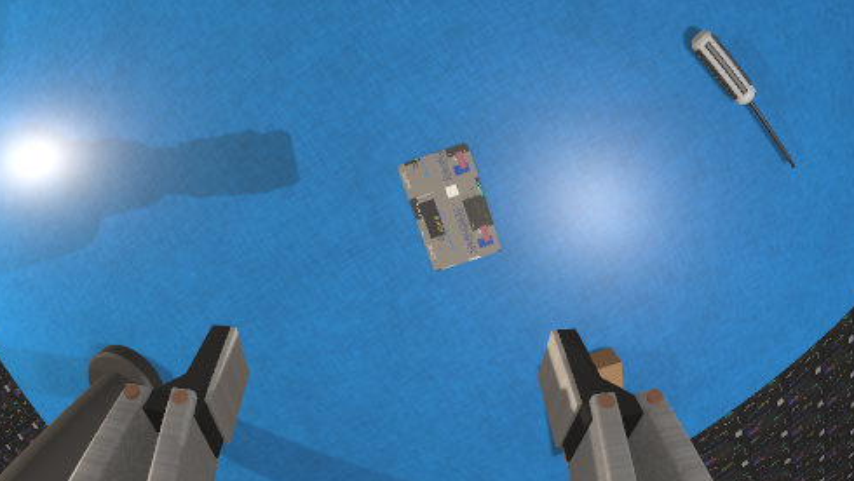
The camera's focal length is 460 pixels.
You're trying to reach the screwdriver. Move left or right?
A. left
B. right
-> B. right
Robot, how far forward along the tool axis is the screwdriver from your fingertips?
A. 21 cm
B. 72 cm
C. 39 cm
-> A. 21 cm
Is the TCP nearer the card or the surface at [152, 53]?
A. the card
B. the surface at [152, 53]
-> A. the card
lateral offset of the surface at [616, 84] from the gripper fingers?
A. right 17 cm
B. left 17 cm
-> A. right 17 cm
